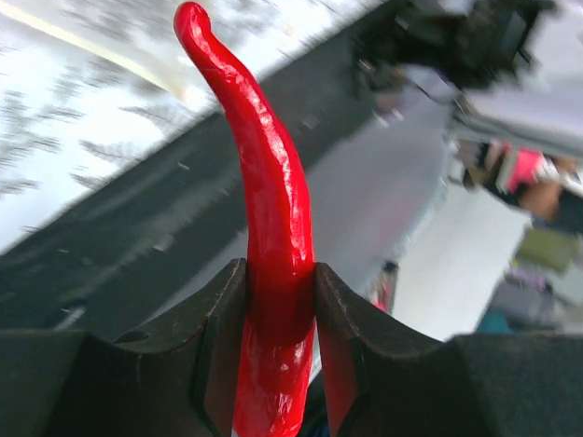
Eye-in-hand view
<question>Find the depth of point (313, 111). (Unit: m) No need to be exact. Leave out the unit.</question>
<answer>0.36</answer>
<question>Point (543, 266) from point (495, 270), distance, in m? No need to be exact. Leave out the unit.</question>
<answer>0.28</answer>
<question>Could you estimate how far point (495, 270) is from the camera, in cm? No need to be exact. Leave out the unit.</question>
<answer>236</answer>
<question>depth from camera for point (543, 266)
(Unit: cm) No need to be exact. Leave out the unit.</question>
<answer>230</answer>
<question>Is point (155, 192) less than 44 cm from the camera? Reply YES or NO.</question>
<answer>YES</answer>
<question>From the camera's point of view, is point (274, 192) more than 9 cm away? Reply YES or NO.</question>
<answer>YES</answer>
